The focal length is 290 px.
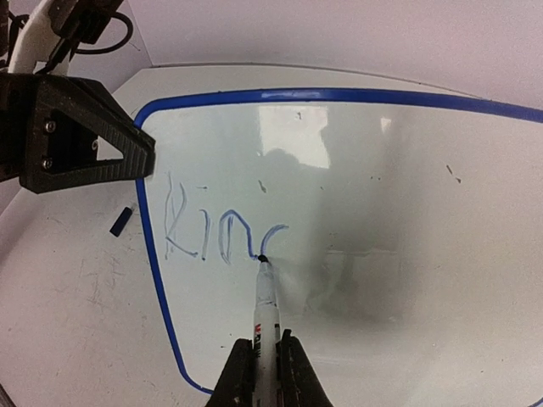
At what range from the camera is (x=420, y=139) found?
0.112m

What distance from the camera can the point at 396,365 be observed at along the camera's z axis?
0.507 feet

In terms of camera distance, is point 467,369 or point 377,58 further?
point 377,58

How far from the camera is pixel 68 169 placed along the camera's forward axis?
140 millimetres

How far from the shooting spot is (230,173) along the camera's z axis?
135 millimetres

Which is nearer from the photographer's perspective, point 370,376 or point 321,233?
point 321,233

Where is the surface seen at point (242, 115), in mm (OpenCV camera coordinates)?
(-10, -39, 125)

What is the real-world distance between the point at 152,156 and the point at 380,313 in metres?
0.147

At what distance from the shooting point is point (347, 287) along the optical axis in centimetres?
14.2

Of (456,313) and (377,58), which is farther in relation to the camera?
(377,58)

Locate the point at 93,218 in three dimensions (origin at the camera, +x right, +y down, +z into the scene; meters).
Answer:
(-0.244, 0.020, 0.367)

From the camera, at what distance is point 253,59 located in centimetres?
61.3

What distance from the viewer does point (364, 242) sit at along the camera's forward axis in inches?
5.23

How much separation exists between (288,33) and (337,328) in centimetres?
56.4

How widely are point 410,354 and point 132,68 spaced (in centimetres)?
84.5

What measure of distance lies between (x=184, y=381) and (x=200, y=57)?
691mm

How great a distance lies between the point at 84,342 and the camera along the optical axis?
0.254 meters

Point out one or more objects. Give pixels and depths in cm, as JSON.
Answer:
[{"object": "marker", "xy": [265, 305], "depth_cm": 11.6}, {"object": "whiteboard", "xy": [381, 211], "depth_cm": 12.7}]
